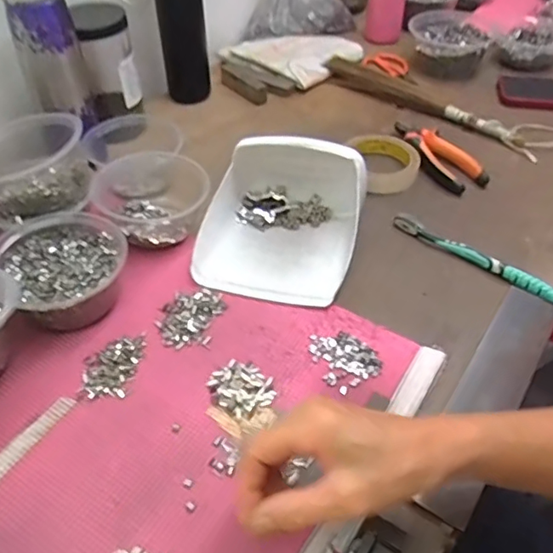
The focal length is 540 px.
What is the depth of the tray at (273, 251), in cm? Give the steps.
Edges: (301, 136), (266, 301)
Physical span across the line of sight ≈ 16.9 cm
Span in pixels = √((301 − 266)² + (301 − 136)²) = 169 px
Distance from the camera = focal length × physical span / span in pixels = 540 × 16.9 / 169 = 54.0 cm
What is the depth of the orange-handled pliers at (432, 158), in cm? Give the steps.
Edges: (396, 121), (483, 188)
Physical span across the line of sight ≈ 13.8 cm
Span in pixels = √((483 − 396)² + (188 − 121)²) = 110 px
Distance from the camera = focal length × physical span / span in pixels = 540 × 13.8 / 110 = 67.7 cm
